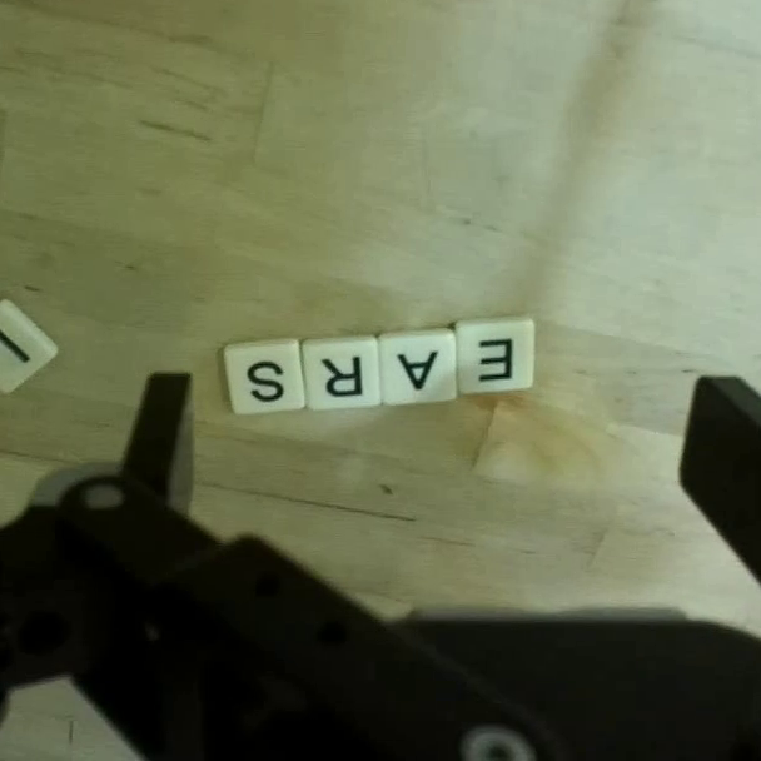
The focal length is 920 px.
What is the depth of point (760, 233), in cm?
21.2
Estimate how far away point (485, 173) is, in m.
0.208
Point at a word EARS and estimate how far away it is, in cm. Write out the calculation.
Position in the image: (342, 373)
Edge pixels: (227, 383), (533, 353)
Apparent span = √((533 − 227)² + (383 − 353)²) = 307 px
Physical span ≈ 7.6 cm
Depth = focal length × physical span / apparent span = 920 × 7.6 / 307 = 22.8 cm
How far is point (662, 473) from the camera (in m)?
0.242
